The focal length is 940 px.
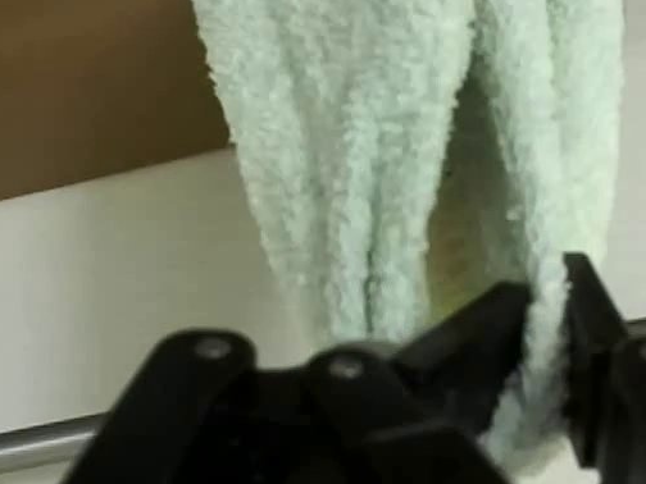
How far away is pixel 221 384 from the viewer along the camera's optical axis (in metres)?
0.120

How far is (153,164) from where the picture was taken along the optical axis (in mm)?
643

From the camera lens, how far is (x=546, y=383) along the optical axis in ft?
0.524

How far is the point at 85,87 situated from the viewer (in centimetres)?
58.9

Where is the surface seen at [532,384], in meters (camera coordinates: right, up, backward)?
(0.036, -0.025, -0.160)

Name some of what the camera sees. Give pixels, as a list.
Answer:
- cloth (376, 26)

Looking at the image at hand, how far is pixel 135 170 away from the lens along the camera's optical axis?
2.123 ft

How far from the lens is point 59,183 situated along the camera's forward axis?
0.656 m

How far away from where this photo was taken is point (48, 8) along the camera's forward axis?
1.849ft

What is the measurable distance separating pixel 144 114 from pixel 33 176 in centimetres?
9.9

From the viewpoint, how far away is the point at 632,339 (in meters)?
0.136

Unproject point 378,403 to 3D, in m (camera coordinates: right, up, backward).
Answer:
(0.007, -0.020, -0.117)

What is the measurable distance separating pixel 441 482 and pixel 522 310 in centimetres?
6.0
